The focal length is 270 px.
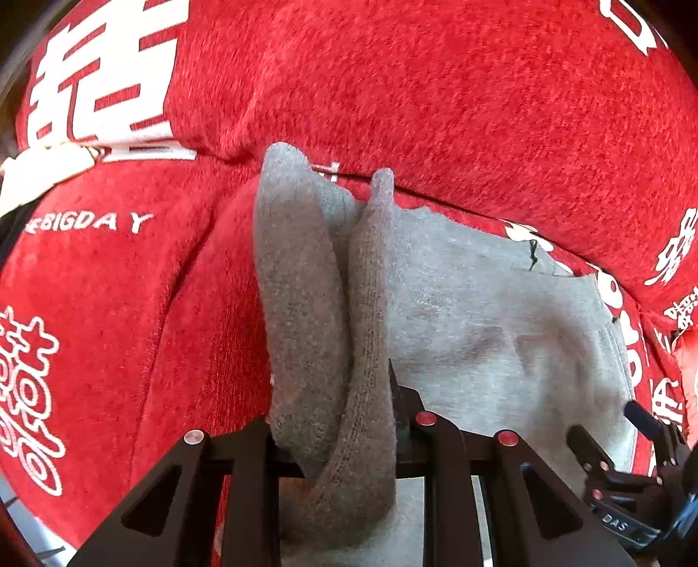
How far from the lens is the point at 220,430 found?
0.472 ft

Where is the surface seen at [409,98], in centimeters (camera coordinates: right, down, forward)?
(4.4, -15.0, 15.8)

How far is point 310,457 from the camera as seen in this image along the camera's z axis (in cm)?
7.1

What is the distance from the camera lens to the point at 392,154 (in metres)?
0.204

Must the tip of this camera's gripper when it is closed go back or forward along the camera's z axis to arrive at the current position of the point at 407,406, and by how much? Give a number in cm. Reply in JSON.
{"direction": "back", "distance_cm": 4.4}

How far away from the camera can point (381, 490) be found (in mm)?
64

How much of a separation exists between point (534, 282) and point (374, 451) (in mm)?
247

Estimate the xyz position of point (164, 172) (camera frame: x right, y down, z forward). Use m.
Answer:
(-0.215, -0.144, 0.231)

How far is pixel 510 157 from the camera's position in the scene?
178mm

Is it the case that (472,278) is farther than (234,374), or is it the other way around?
(472,278)

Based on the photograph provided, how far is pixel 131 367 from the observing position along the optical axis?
153mm

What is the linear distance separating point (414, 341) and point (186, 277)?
7.63 inches

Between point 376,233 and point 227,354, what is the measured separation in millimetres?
128

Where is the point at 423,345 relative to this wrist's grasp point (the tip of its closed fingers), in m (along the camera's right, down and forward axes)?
(0.049, -0.003, 0.045)

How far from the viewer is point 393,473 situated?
0.066 meters

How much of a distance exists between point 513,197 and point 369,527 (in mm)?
276

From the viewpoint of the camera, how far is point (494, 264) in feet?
0.756

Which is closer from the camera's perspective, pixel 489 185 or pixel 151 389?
pixel 151 389

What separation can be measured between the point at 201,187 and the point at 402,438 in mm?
295

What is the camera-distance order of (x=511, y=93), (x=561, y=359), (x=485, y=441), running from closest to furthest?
1. (x=485, y=441)
2. (x=511, y=93)
3. (x=561, y=359)

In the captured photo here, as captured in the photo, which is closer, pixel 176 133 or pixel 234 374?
pixel 234 374

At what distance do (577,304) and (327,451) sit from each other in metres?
0.298

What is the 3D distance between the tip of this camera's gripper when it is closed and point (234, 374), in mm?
85

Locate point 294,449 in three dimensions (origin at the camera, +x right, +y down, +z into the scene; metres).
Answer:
(-0.017, 0.046, 0.071)

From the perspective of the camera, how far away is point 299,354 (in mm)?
84

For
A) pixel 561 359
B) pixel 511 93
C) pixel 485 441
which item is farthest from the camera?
pixel 561 359

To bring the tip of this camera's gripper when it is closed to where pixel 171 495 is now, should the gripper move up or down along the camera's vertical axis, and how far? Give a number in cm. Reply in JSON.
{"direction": "down", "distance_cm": 2.1}
